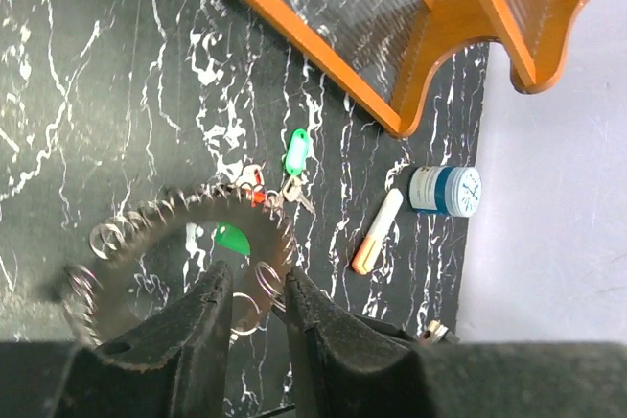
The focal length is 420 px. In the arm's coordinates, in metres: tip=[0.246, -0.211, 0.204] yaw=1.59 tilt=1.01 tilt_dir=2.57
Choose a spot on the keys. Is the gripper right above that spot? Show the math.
Keys: pixel (298, 152)
Spot straight below the gripper: (82, 229)
Error right in the image: about 0.206 m
Error up in the image: about 0.062 m
Image right, in the arm's axes = (cos(yaw), sin(yaw)) = (cos(1.59), sin(1.59)) = (-0.019, 1.000)
Image up, in the arm's axes = (-sin(yaw), cos(yaw)) = (-1.000, -0.019)
Move = error right * image right + error up * image up = 0.206 * (-0.019, 1.000) + 0.062 * (-1.000, -0.019) = (-0.066, 0.205) m
Goal = tip + move = (0.246, -0.211) + (-0.066, 0.205) = (0.180, -0.006) m
Distance to move = sqrt((-0.066)^2 + 0.205^2) = 0.215 m
Lined up (within 0.02 m)? 0.215 >= 0.02, so no
